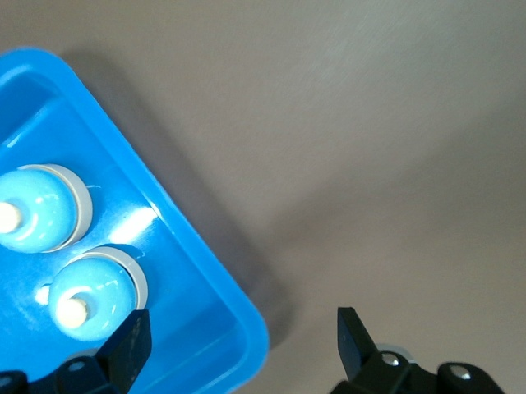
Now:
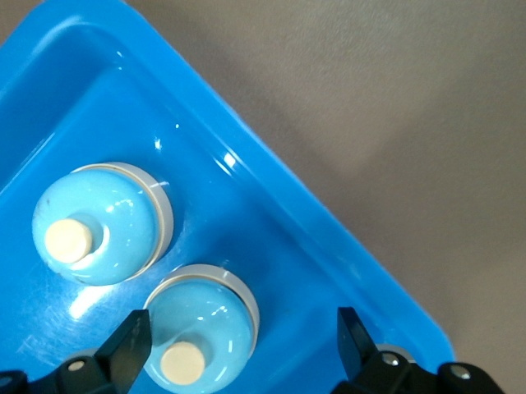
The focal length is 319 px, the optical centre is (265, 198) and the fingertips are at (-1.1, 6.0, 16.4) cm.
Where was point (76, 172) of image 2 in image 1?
[22, 169]
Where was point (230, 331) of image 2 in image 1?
[116, 298]
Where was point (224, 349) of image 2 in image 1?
[109, 309]
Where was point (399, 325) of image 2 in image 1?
[240, 320]
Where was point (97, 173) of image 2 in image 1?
[36, 173]
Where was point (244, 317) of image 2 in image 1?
[131, 290]
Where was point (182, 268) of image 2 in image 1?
[95, 248]
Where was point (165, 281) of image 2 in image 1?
[80, 256]
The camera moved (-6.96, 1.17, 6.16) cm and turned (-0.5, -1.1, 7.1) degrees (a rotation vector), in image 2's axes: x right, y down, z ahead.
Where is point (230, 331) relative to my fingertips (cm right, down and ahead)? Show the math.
In image 1: (116, 298)
Lens distortion: small
With the camera's turn undone = (116, 298) rotated by (0.5, 1.1, -7.1) degrees = (137, 311)
Parallax in x = 137 - 230 = -93 px
Pixels from centre = 137 - 265 = -128 px
Depth = (focal length · move right - pixels from centre · move ahead) / parallax = (319 · (-6.96) - (-128) · 6.16) / (-93) = (-2220.24 - (-788.48)) / (-93) = -1431.76 / (-93) = 15.4 cm
Right of the camera = (x - centre x) · depth / focal length = (230 - 265) · 15.4 / 319 = -1.7 cm
Down from the camera = (y - centre y) · depth / focal length = (331 - 198) · 15.4 / 319 = 6.4 cm
From the fingertips = (right, down, depth) - fingertips = (-1.7, 6.4, 15.4) - (-1.1, 6.0, 16.4) = (-0.6, 0.4, -1.0) cm
Would the fingertips close on that exact spot? yes
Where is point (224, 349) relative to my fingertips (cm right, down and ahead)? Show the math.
In image 1: (109, 309)
Lens distortion: small
With the camera's turn undone = (109, 309) rotated by (0.5, 1.1, -7.1) degrees = (131, 323)
Parallax in x = 131 - 224 = -93 px
Pixels from centre = 131 - 265 = -134 px
Depth = (focal length · move right - pixels from centre · move ahead) / parallax = (319 · (-6.96) - (-134) · 6.16) / (-93) = (-2220.24 - (-825.44)) / (-93) = -1394.8 / (-93) = 15.0 cm
Right of the camera = (x - centre x) · depth / focal length = (224 - 265) · 15.0 / 319 = -1.9 cm
Down from the camera = (y - centre y) · depth / focal length = (349 - 198) · 15.0 / 319 = 7.1 cm
From the fingertips = (right, down, depth) - fingertips = (-1.9, 7.1, 15.0) - (-1.1, 6.0, 16.4) = (-0.8, 1.1, -1.4) cm
Would the fingertips close on that exact spot? maybe
